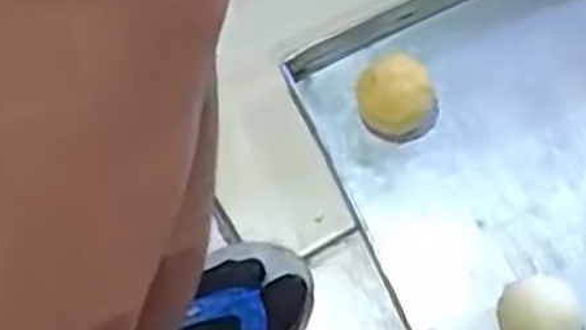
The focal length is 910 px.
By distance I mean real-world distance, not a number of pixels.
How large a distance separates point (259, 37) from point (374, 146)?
15.2 centimetres

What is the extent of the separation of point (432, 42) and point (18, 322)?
21.02 inches

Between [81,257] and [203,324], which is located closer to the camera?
[81,257]

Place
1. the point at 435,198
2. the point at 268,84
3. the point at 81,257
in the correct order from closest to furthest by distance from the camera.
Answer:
the point at 81,257
the point at 435,198
the point at 268,84

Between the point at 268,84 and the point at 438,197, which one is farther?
the point at 268,84

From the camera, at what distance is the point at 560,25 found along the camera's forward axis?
2.483ft

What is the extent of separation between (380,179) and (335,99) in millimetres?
81

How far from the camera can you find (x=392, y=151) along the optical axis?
28.76 inches

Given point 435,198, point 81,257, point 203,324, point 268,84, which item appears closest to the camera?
point 81,257

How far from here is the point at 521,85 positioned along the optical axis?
0.745 meters

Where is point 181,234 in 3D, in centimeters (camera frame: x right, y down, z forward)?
(-4.4, 2.7, 36.6)

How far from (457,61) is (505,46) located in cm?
4.4

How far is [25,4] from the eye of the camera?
269mm

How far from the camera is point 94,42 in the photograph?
0.878ft

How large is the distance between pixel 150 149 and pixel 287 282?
404 millimetres

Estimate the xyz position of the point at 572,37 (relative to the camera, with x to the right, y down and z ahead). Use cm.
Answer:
(23.5, -10.8, 75.3)

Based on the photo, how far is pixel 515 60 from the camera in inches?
29.69

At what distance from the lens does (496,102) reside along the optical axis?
0.741 meters

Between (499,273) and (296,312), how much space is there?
155 millimetres

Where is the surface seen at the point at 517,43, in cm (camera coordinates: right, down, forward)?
(18.9, -10.2, 75.8)

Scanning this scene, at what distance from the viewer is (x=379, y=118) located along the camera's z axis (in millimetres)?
717

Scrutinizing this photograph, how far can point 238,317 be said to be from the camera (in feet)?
2.101

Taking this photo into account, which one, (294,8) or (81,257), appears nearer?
(81,257)
